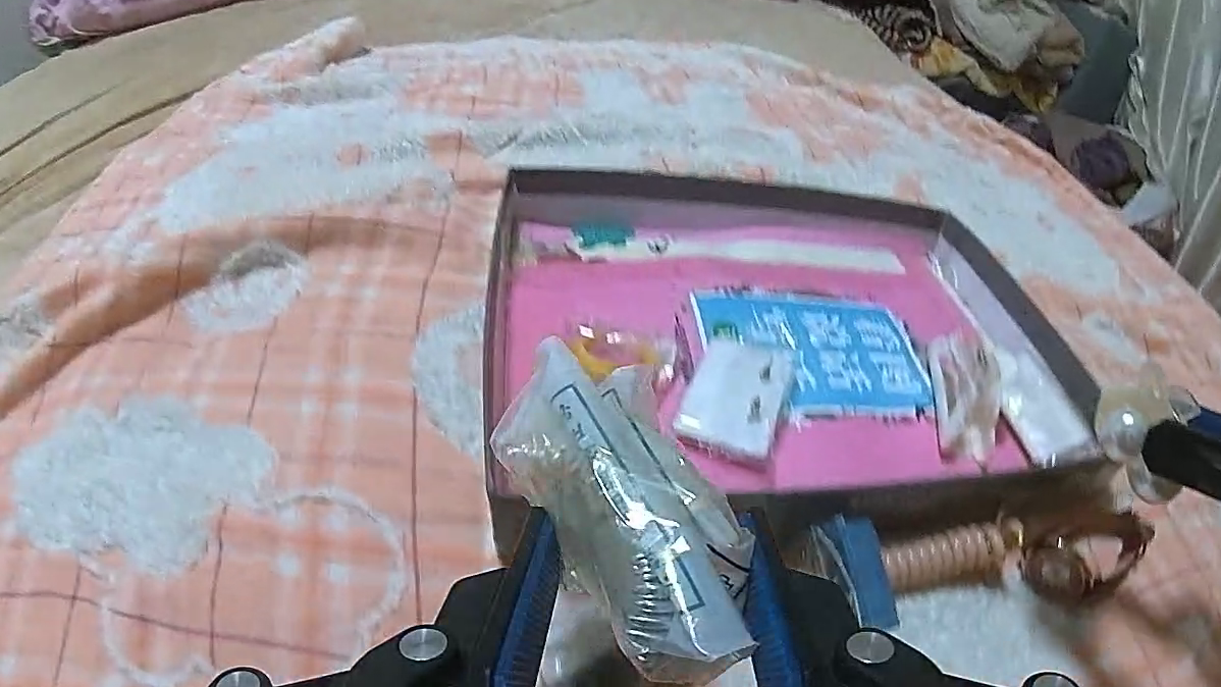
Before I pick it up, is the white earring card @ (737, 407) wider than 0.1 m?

no

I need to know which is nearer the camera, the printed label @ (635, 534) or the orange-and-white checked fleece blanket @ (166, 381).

the printed label

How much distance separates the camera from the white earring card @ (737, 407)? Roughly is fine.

26 cm

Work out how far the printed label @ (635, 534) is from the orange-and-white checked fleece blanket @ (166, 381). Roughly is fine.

26 cm

